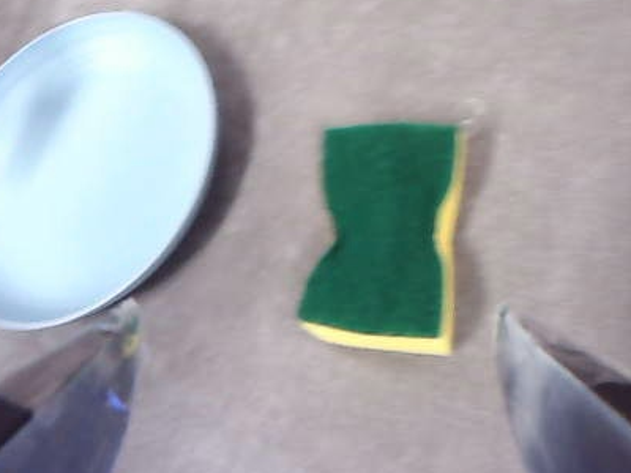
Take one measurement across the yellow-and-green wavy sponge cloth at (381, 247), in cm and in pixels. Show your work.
True size ≈ 10.5 cm
Edges: (374, 349), (391, 123)
Apparent size = √((391 − 374)² + (349 − 123)²) = 227 px
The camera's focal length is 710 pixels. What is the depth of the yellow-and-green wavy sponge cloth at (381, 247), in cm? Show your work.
Distance from the camera = focal length × true size / apparent size = 710 × 10.5 / 227 = 32.8 cm
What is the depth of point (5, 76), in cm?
45.8
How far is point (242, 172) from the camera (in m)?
0.40
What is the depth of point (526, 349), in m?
0.12
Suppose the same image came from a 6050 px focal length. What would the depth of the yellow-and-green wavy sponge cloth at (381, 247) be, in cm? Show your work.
Distance from the camera = focal length × true size / apparent size = 6050 × 10.5 / 227 = 279.8 cm
